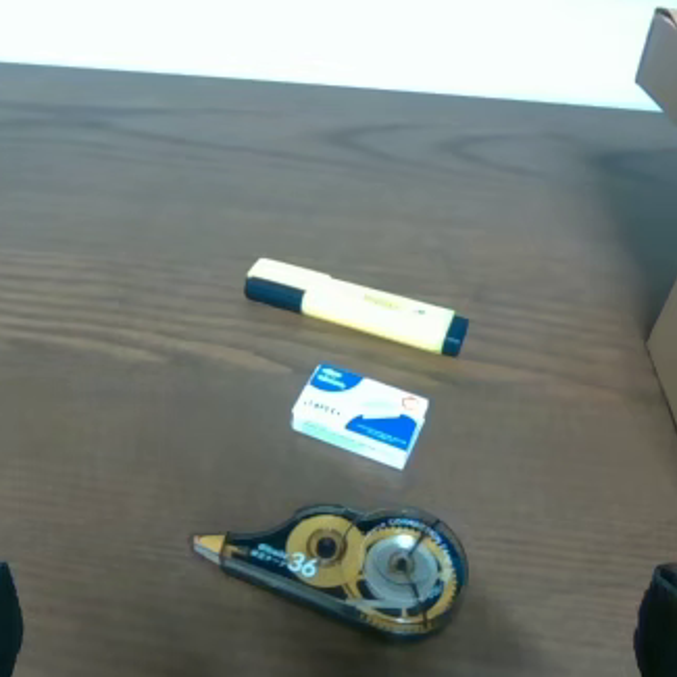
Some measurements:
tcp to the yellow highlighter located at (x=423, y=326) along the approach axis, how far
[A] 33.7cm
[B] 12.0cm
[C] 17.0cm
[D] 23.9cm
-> [D] 23.9cm
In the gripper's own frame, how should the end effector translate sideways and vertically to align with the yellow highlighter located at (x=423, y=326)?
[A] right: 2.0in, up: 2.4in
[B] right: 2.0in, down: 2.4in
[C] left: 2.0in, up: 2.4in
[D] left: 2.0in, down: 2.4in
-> [B] right: 2.0in, down: 2.4in
